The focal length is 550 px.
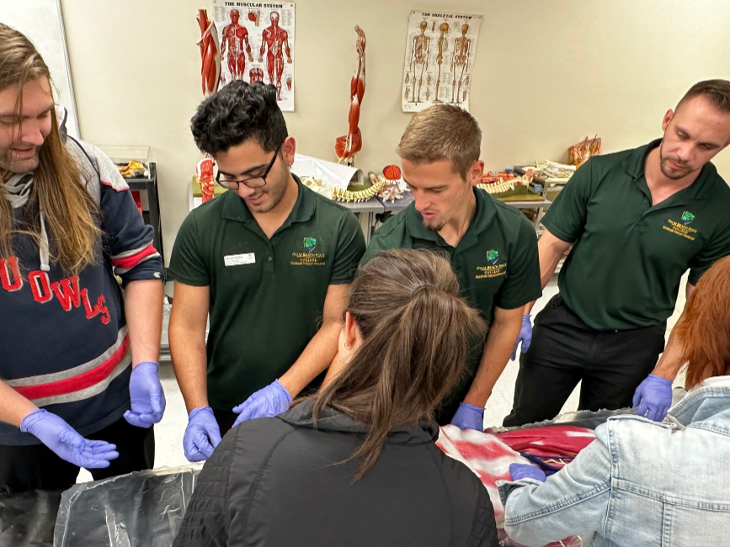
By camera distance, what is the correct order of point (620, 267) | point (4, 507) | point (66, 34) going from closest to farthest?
point (4, 507), point (620, 267), point (66, 34)

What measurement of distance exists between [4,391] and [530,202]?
313 centimetres

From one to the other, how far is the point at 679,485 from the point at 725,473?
69mm

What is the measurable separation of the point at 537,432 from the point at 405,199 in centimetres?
205

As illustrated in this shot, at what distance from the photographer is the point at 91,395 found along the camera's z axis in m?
1.39

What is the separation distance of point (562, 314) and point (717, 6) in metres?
3.19

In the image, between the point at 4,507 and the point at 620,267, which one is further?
the point at 620,267

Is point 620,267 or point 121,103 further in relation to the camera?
point 121,103

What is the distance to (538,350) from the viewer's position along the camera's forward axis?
6.80ft

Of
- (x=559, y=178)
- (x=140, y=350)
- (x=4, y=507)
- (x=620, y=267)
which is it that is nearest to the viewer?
(x=4, y=507)

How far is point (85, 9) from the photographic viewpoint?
3.03m

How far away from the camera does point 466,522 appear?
33.3 inches

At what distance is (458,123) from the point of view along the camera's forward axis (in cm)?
143

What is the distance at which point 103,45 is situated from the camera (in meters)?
3.13

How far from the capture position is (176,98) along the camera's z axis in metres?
3.34

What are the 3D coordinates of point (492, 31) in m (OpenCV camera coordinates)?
(0.84, -1.59, 3.62)

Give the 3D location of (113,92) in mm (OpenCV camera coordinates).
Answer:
(-1506, -1080, 3250)

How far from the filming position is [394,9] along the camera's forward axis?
342cm

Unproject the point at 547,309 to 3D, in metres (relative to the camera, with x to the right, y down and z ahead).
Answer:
(0.69, 0.14, 2.10)

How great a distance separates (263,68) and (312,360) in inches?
96.4

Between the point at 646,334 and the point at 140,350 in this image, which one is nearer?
the point at 140,350

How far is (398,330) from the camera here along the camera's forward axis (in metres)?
0.83

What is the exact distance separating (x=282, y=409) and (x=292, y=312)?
267 mm
